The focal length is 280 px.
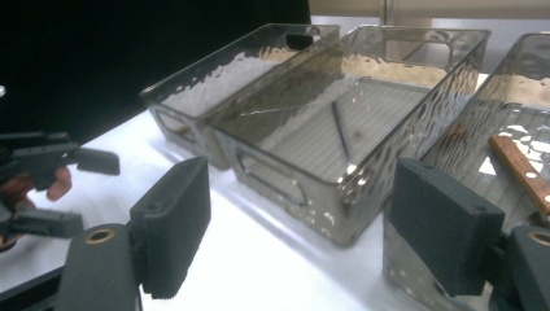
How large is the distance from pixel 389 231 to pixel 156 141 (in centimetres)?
36.2

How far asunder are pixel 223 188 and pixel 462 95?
10.66 inches

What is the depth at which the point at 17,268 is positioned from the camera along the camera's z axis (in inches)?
11.37

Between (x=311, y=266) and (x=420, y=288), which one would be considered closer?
(x=420, y=288)

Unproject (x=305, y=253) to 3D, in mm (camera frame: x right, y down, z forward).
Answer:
(25, 80, 230)

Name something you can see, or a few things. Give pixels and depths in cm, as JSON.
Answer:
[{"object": "knife handle", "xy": [526, 175], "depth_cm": 21.3}]

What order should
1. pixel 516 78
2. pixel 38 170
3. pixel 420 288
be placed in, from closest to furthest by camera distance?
pixel 420 288 → pixel 38 170 → pixel 516 78

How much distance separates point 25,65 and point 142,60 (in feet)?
0.79

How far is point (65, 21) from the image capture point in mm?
535

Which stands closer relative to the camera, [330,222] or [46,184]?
[330,222]

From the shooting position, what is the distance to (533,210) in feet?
0.69

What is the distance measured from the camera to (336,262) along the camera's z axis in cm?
21.8

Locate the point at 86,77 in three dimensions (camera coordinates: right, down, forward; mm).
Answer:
(-392, -164, 584)

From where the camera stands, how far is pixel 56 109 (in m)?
0.55

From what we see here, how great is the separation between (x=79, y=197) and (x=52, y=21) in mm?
378

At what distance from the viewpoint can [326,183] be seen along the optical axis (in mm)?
181

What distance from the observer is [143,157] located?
15.75 inches

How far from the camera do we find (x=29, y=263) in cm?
29.1
